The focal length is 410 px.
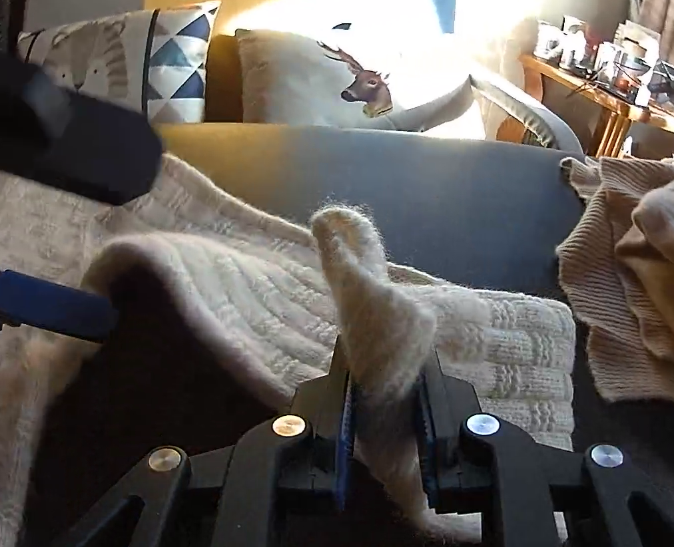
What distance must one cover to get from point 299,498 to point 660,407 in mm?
221

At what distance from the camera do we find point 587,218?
282mm

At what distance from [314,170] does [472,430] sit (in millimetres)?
299

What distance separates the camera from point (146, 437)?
0.472 ft

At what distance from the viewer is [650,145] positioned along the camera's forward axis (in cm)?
93.4

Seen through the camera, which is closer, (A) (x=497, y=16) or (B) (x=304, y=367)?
(B) (x=304, y=367)

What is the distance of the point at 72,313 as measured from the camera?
5.33 inches

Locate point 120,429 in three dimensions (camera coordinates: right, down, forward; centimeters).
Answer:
(-9.1, 6.6, 14.4)

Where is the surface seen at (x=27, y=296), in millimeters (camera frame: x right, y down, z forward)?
(-121, 12, 126)

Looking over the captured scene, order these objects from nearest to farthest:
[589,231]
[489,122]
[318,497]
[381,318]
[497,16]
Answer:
[318,497] < [381,318] < [589,231] < [489,122] < [497,16]

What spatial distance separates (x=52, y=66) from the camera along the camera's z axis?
646mm

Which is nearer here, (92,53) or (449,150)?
(449,150)

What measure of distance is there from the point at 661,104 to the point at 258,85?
110.9 cm

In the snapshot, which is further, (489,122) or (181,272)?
(489,122)

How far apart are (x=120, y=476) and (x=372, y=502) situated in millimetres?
97

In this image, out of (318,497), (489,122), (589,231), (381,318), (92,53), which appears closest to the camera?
(318,497)

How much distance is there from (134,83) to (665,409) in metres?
0.917

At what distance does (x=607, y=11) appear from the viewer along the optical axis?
104.3cm

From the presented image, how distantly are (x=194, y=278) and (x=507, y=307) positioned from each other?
5.33 inches

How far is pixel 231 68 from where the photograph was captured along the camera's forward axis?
77.4 centimetres

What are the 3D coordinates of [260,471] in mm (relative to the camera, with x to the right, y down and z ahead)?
(-15, 36, 68)

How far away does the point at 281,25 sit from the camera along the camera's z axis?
0.789 meters

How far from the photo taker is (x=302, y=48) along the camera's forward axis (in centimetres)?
71.5
